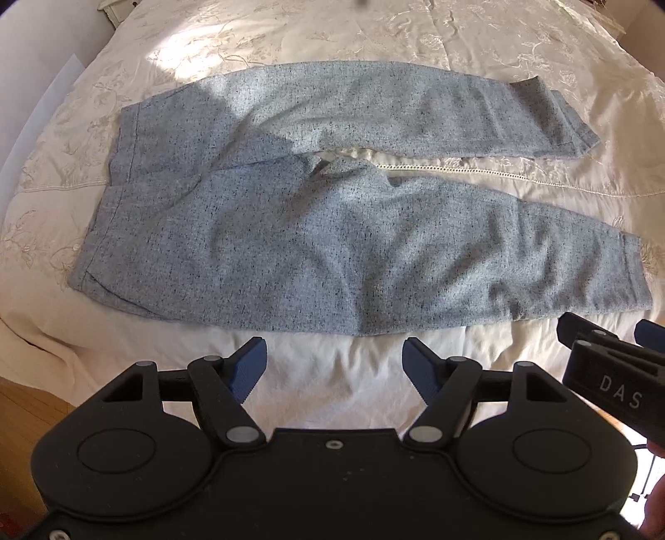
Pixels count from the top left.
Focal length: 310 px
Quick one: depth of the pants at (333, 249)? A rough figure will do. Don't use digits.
Thirty-five centimetres
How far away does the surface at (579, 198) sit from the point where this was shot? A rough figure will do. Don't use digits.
Thirty-eight centimetres
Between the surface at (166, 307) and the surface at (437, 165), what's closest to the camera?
The surface at (166, 307)
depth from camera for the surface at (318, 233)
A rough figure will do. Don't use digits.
Thirty-five centimetres
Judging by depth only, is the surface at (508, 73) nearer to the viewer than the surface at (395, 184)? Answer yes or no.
No
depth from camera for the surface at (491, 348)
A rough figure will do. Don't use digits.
Thirty-three centimetres
